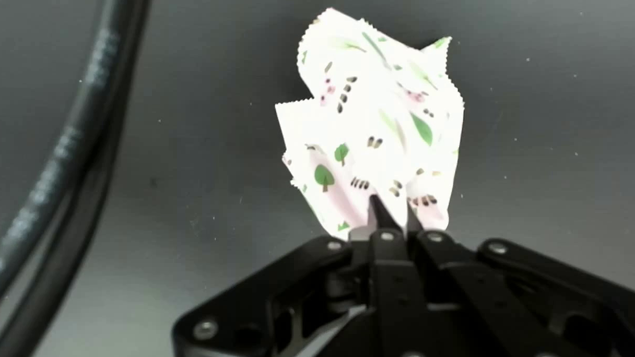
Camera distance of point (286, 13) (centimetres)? About 23.3 cm
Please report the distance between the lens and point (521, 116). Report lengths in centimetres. About 26.7 cm
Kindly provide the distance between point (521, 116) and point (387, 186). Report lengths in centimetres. About 16.8 cm
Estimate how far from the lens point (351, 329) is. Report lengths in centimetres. About 8.9 cm
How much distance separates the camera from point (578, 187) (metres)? About 0.299 m
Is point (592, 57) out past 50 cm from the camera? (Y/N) N
